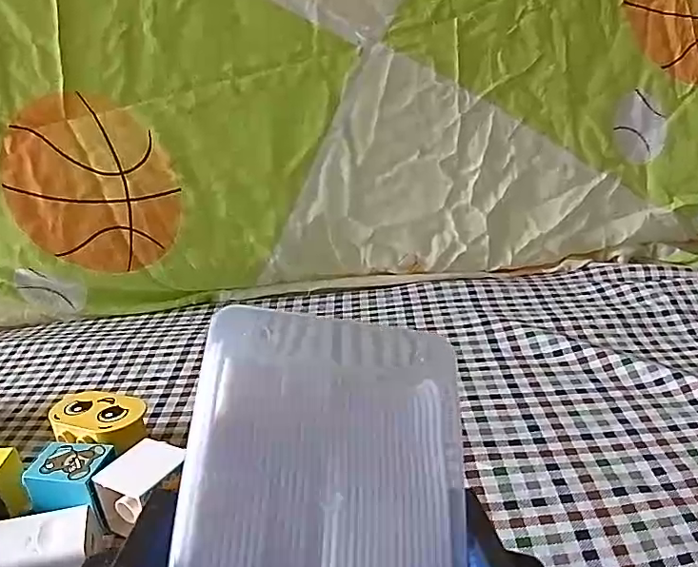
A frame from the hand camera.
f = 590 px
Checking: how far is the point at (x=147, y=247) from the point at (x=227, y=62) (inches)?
6.4
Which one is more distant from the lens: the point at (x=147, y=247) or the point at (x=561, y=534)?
point at (x=147, y=247)
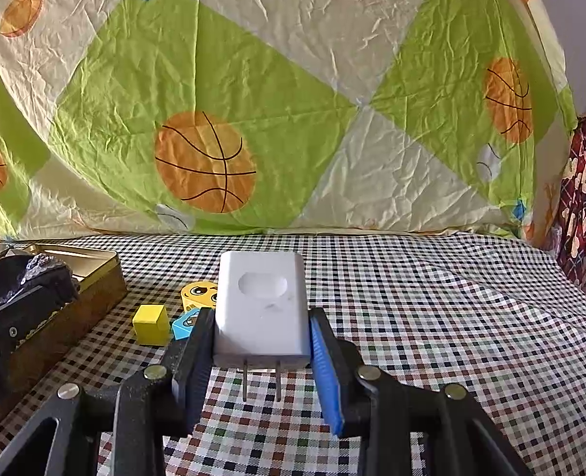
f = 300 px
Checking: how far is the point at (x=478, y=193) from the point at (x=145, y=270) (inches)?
21.8
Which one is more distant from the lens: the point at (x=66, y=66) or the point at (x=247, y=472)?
point at (x=66, y=66)
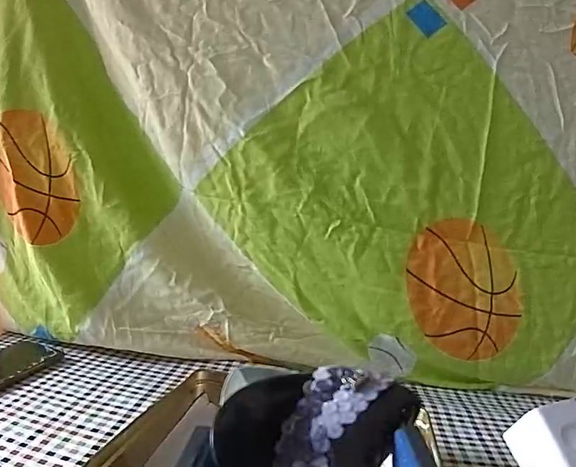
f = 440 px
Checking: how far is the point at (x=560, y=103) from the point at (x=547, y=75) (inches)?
1.5
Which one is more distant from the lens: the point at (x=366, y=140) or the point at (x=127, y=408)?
point at (x=366, y=140)
